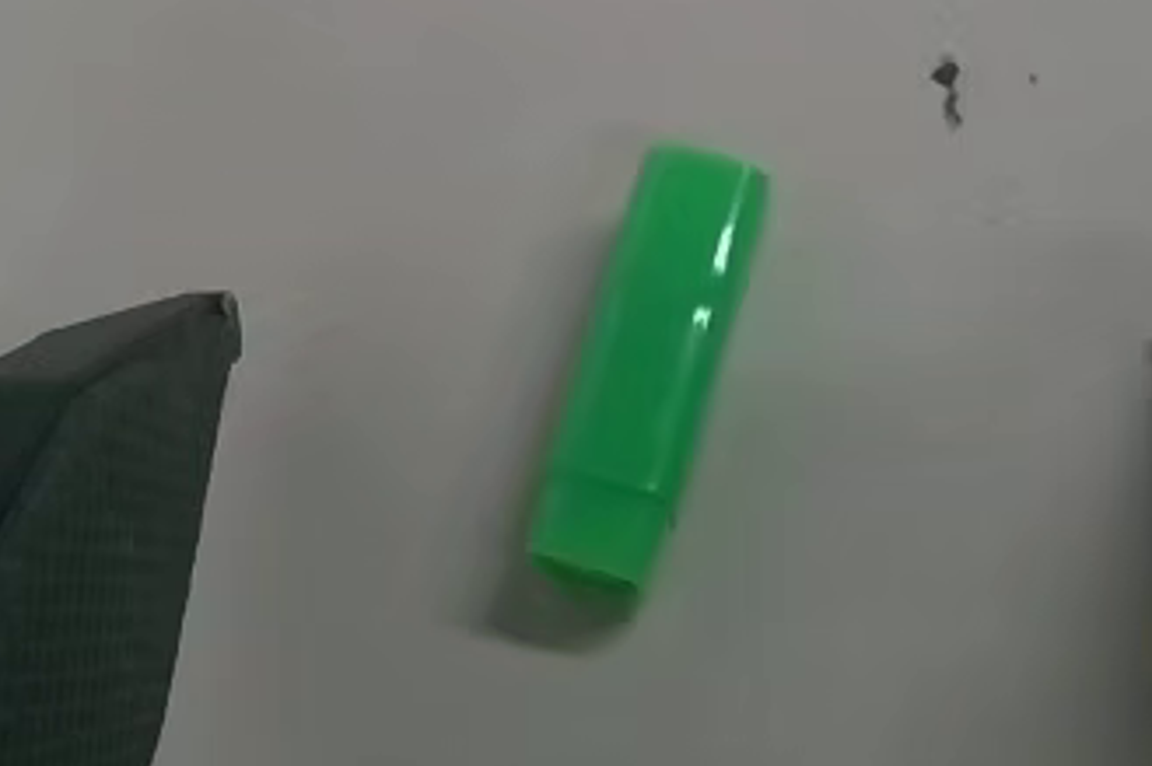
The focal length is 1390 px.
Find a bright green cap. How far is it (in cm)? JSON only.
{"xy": [677, 267], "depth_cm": 10.2}
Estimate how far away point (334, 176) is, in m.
0.116
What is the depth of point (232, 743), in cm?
9.5
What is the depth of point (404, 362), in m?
0.108
